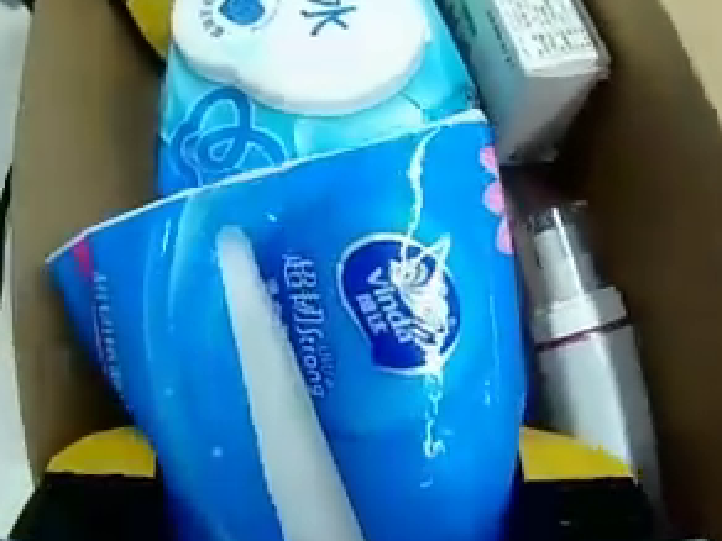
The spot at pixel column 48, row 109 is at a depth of 4 inches.
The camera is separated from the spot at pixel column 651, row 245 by 5 inches.
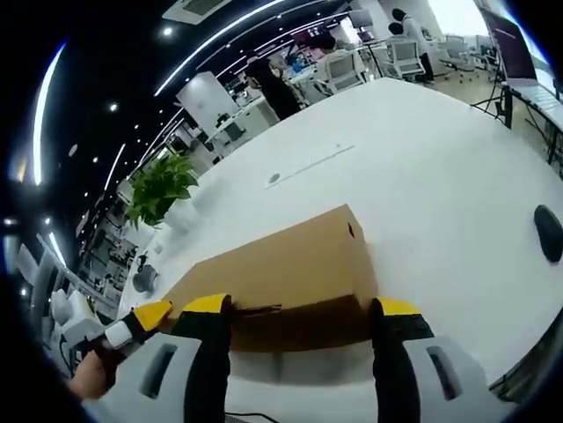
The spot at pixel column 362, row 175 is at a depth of 14 inches.
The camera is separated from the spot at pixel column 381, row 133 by 17 inches.
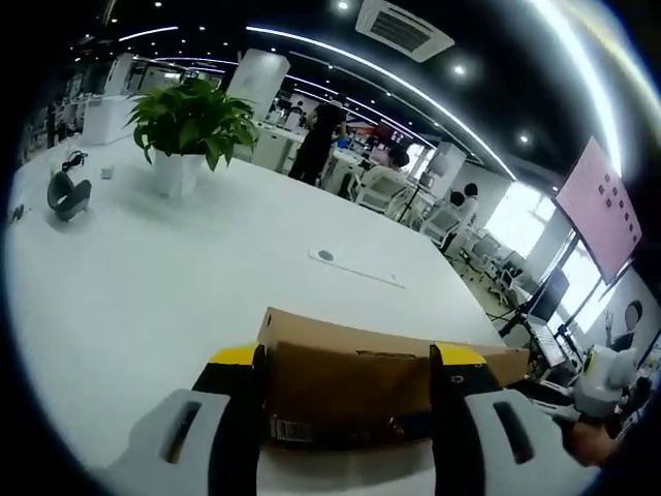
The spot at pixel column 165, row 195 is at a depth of 17 inches.
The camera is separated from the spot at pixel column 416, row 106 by 168 inches.
